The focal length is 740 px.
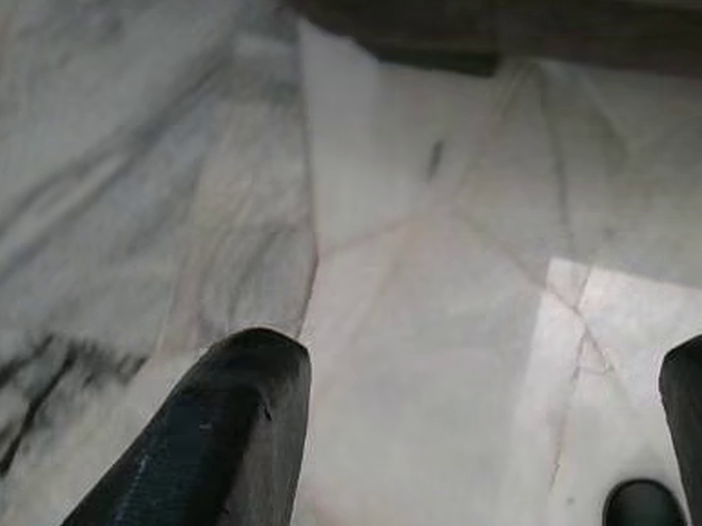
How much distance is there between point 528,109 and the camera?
2.258 ft

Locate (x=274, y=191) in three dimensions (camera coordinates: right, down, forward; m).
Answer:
(-0.073, -0.069, 0.750)

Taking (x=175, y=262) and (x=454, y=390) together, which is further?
(x=175, y=262)

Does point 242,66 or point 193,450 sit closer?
point 193,450

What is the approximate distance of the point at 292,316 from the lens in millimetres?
712

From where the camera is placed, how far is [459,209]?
2.251 ft

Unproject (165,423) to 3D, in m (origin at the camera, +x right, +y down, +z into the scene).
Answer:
(-0.018, 0.016, 0.074)

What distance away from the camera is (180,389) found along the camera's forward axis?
8.1 centimetres

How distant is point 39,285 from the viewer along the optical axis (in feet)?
2.708

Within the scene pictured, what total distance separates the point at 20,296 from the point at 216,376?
0.822 m

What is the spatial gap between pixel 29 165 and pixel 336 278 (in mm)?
398

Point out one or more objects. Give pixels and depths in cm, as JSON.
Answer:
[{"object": "marble floor", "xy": [432, 247], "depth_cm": 68.5}]

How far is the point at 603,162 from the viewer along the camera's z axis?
655mm

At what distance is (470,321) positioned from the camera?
65.8 cm

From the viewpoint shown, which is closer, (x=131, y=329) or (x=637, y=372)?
(x=637, y=372)

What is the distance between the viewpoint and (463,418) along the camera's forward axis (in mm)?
640

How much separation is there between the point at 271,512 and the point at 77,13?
0.930 metres

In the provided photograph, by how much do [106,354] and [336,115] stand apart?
0.334 m
